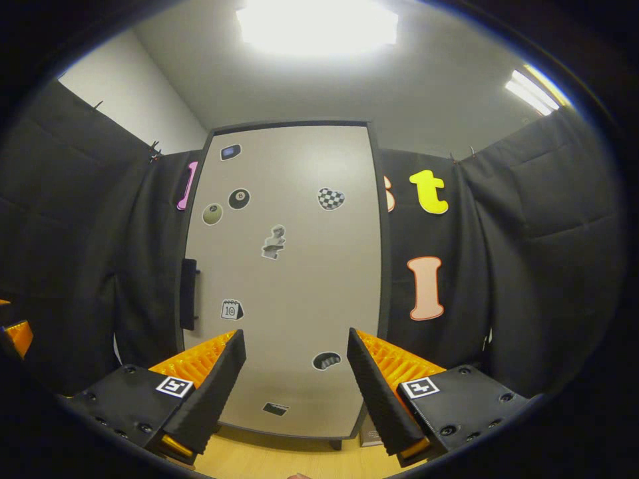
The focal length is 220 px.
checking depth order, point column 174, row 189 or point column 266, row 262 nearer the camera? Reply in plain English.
point column 266, row 262
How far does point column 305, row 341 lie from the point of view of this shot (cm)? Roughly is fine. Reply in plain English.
Its depth is about 29cm.
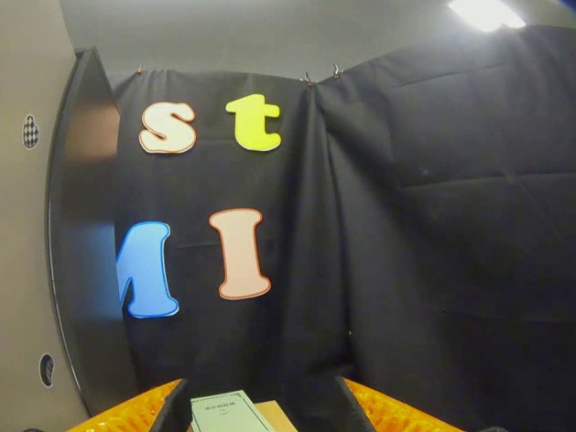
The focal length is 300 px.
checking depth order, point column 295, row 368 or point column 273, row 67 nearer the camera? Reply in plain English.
point column 295, row 368
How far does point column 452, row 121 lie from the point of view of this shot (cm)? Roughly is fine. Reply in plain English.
Its depth is about 62cm.
